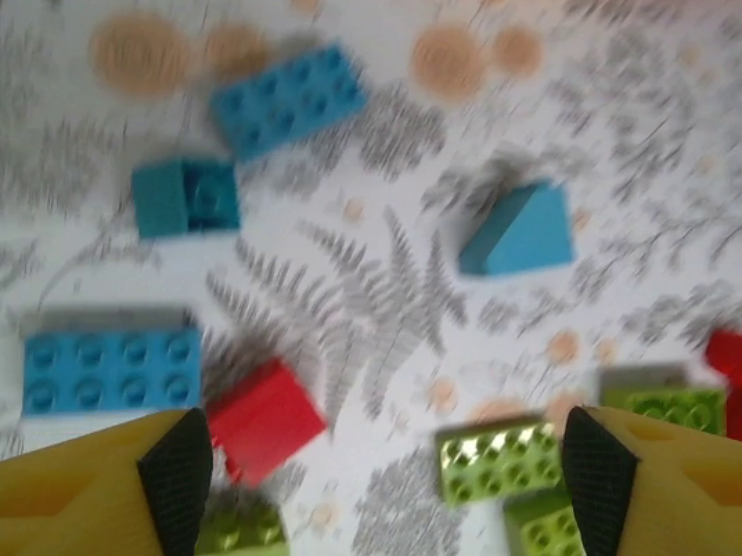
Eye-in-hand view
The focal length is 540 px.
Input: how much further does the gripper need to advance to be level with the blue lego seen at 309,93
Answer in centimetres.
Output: 17.0 centimeters
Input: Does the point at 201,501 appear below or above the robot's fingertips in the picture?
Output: below
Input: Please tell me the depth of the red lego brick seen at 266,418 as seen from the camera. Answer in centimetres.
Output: 21.4 centimeters
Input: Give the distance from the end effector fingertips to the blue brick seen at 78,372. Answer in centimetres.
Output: 16.2 centimeters
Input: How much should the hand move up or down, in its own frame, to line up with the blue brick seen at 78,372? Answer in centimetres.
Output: 6.5 centimeters down
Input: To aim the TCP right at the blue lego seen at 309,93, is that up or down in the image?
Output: up
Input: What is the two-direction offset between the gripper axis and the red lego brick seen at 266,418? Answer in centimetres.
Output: 4.6 centimeters to the left / 8.7 centimeters down
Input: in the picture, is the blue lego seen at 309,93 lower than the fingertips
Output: no
